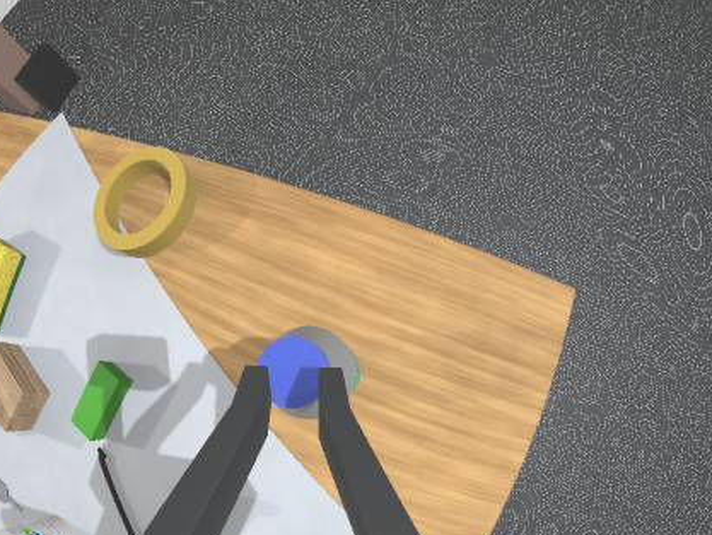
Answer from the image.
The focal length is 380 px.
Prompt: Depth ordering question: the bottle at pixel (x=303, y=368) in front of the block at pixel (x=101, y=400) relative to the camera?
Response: Yes

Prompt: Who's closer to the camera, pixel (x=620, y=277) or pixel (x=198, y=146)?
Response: Pixel (x=620, y=277), I think.

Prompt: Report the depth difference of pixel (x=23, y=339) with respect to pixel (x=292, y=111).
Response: My estimate is -3.8 feet.

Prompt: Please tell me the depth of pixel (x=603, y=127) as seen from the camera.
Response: It's 4.6 feet away.

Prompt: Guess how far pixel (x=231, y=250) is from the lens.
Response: About 1.0 feet.

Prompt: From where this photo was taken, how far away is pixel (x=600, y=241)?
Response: Roughly 4.1 feet.

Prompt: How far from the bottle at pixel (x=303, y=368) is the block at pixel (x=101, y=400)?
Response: Somewhere around 0.7 feet.

